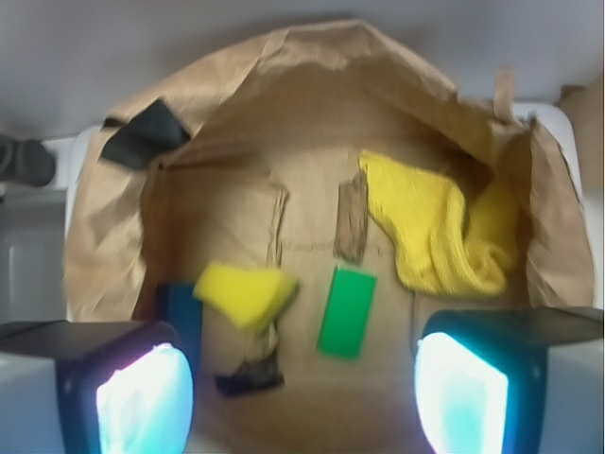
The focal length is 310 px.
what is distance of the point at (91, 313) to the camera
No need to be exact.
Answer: approx. 13 centimetres
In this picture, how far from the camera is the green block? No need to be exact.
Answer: approx. 22 centimetres
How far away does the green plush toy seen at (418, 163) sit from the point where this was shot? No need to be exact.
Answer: not in frame
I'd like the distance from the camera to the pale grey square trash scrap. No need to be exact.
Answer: pale grey square trash scrap not found
